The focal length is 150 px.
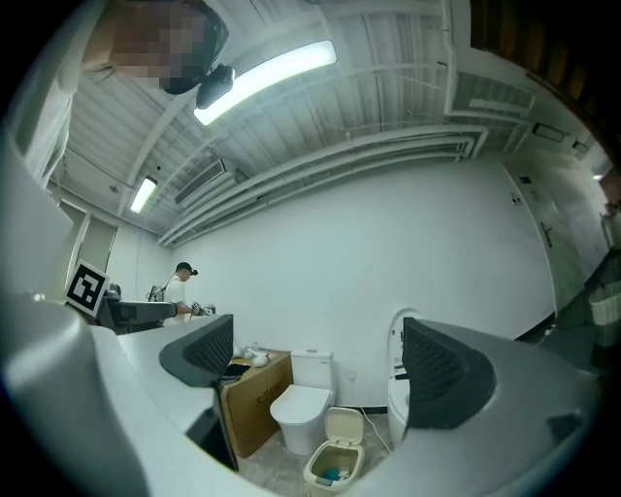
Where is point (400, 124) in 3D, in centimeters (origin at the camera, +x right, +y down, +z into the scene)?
(103.8, -144.7, 126.0)

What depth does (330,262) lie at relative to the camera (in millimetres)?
1453

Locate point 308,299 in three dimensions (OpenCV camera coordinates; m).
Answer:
(-0.036, 0.510, 1.411)

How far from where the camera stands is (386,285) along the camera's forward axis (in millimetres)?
1189

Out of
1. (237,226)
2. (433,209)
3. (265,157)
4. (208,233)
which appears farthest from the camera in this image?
(208,233)

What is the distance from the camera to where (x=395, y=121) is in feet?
4.049

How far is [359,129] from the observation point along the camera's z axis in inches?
54.15

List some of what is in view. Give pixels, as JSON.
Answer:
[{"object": "bin", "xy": [332, 464]}]

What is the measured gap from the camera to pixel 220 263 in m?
2.082

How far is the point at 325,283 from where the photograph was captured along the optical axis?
1.401 meters

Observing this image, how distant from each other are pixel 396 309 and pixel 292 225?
142.2 centimetres

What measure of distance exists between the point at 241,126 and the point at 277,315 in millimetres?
2108

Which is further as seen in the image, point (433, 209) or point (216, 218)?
point (216, 218)

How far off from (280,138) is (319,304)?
187.1 centimetres

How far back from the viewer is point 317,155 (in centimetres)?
135.3

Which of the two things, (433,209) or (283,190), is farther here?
(283,190)

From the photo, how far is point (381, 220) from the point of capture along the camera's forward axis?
1391mm

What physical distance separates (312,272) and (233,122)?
5.689ft
